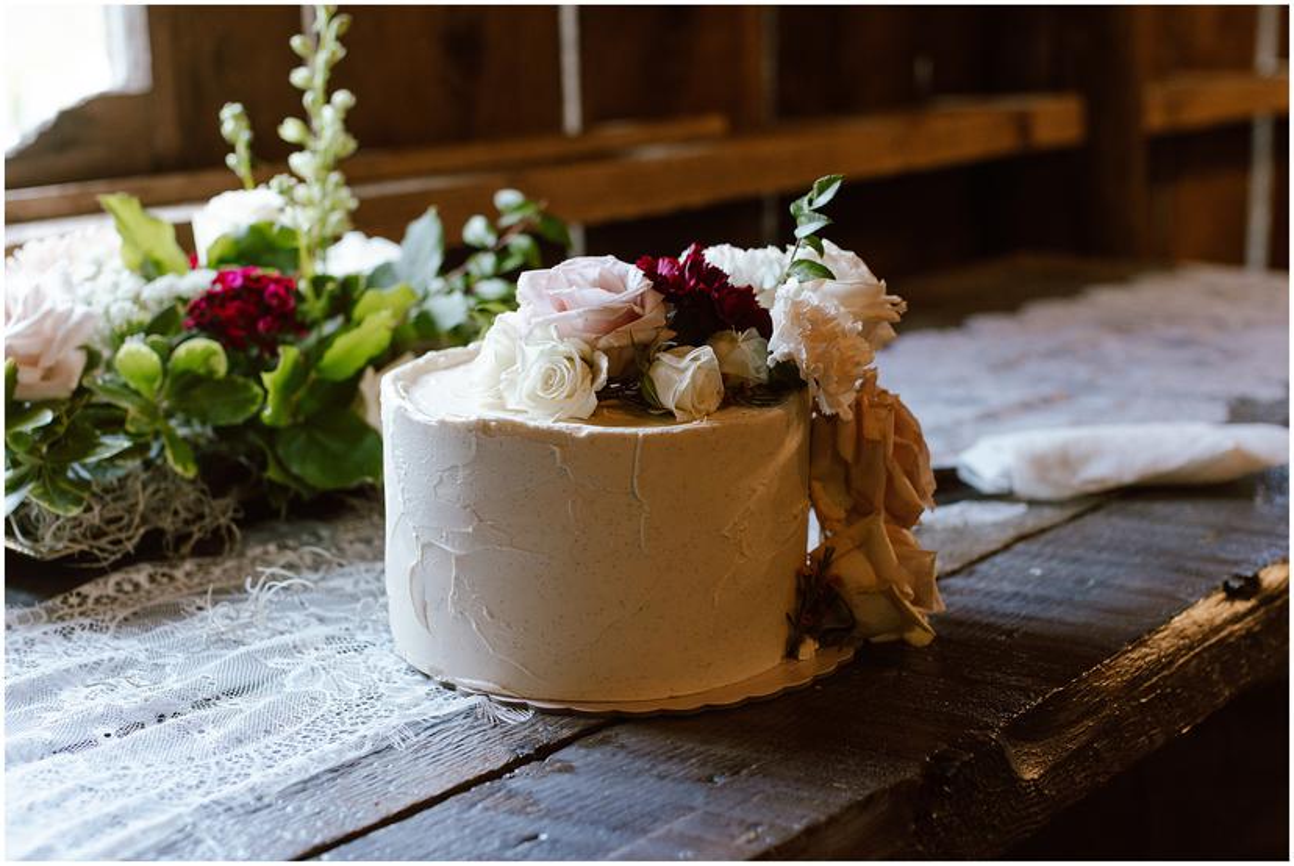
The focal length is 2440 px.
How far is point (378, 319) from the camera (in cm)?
118.8
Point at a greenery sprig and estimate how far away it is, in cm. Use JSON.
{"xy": [811, 229], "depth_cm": 98.9}
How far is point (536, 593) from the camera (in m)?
0.953
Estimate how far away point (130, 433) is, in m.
1.162
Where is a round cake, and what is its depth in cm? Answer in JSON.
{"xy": [588, 541], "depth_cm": 94.5}
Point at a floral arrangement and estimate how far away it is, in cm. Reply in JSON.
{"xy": [754, 363], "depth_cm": 98.1}
